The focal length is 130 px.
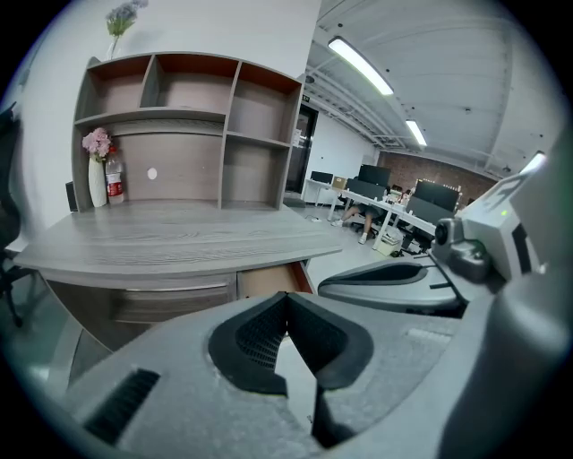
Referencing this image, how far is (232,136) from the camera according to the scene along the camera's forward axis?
402 mm

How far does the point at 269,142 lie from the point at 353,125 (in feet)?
15.357

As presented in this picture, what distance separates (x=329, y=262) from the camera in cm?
150.5

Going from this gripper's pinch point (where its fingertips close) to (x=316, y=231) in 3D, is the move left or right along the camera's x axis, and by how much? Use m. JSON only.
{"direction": "right", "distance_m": 0.091}

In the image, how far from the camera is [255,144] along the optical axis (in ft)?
1.714

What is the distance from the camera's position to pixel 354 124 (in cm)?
331.7

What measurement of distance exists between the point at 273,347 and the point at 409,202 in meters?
2.319

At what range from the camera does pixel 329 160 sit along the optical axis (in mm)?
3819

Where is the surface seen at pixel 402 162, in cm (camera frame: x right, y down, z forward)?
(426.1, -242.5, 383.3)

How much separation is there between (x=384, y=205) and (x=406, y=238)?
1.187 metres

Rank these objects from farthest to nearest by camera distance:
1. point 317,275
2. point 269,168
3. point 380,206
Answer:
point 380,206, point 317,275, point 269,168

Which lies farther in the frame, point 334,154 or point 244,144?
point 334,154

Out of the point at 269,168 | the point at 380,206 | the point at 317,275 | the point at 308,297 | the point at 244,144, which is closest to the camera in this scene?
the point at 308,297

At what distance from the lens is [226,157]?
0.510m

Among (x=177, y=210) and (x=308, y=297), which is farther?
(x=177, y=210)

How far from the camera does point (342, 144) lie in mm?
3781

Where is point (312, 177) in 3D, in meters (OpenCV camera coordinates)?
(0.686, -1.379, 3.492)

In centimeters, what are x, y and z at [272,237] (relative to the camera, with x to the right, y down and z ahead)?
(-4.0, 2.5, 36.4)

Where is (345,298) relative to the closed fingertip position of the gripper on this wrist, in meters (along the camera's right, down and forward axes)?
(0.034, -0.001, -0.022)

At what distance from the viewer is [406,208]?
1.582m

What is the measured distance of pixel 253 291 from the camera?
1.113ft

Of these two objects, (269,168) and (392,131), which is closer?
(269,168)

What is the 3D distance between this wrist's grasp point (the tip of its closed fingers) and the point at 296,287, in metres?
0.310

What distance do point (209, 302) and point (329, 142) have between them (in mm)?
4533

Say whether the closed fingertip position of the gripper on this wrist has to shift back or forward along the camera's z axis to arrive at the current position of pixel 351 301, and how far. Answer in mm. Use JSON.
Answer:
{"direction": "back", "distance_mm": 26}

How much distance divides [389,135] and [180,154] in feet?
17.594

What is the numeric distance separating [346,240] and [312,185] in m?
2.101
